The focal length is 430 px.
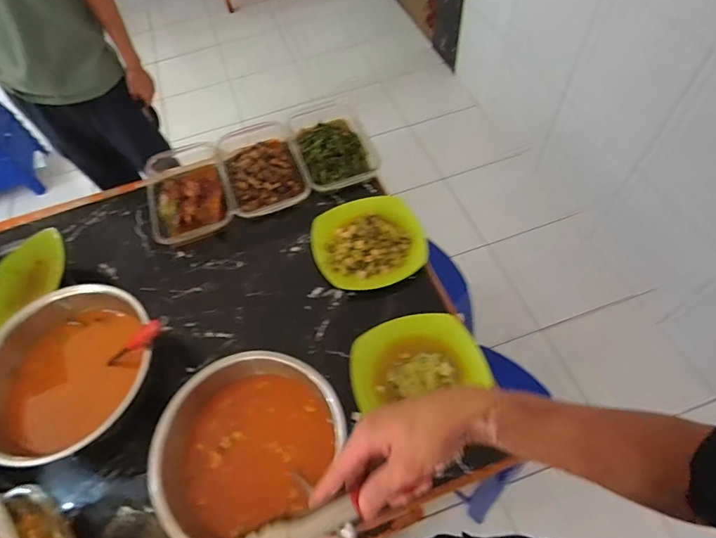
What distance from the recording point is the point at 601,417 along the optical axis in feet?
1.222

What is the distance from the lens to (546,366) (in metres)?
1.645

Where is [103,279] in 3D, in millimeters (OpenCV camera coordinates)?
(-562, 23, 935)

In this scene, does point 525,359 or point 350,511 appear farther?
point 525,359

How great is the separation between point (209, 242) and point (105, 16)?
760 mm

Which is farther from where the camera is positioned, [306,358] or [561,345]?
[561,345]

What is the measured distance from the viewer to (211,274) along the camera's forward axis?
90.9cm

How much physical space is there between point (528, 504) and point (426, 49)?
2.377 metres

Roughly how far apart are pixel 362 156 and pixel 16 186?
86.43 inches

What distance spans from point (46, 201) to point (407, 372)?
8.109ft

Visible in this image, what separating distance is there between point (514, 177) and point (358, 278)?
4.089 feet

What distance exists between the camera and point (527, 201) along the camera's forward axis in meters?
1.800

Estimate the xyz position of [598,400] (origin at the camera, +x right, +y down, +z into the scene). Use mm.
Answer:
(847, 463, 1535)

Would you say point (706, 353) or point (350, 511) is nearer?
point (350, 511)

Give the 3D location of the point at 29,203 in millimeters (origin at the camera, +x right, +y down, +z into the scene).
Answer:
(-1792, -357, 2298)

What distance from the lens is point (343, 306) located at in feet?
2.784

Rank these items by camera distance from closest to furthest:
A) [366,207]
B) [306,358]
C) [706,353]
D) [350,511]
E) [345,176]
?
1. [350,511]
2. [306,358]
3. [366,207]
4. [345,176]
5. [706,353]

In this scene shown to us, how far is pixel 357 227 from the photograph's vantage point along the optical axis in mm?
884

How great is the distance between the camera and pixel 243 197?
996 mm

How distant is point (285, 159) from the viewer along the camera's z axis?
3.486 ft

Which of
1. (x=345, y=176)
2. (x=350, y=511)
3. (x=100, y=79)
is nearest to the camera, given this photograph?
(x=350, y=511)

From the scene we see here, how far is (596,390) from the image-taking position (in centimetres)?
154.4

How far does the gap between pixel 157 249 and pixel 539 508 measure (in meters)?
1.220
